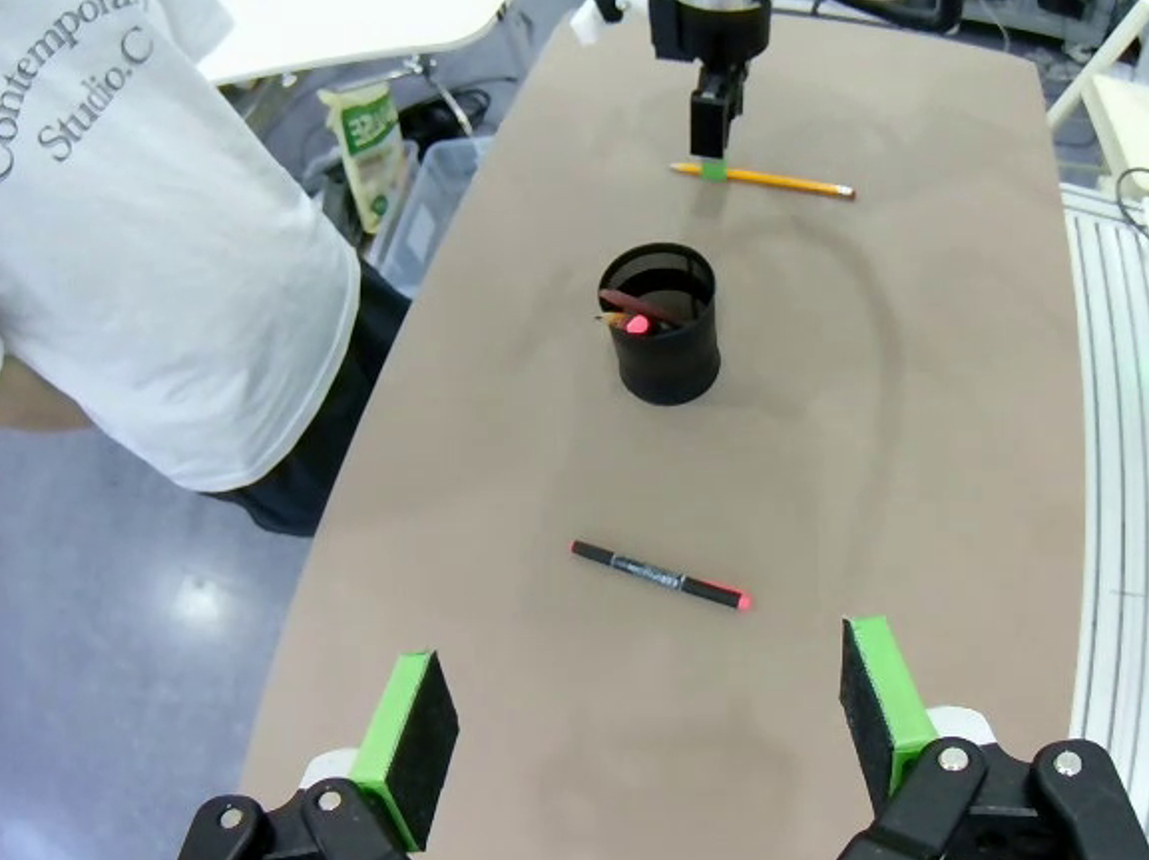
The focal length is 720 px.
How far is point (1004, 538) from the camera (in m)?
0.490
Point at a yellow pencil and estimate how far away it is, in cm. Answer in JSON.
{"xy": [735, 178], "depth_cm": 65.8}
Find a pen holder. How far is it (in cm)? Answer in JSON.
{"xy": [668, 367], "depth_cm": 52.2}
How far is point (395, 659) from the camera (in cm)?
51.3
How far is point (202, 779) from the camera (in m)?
1.420
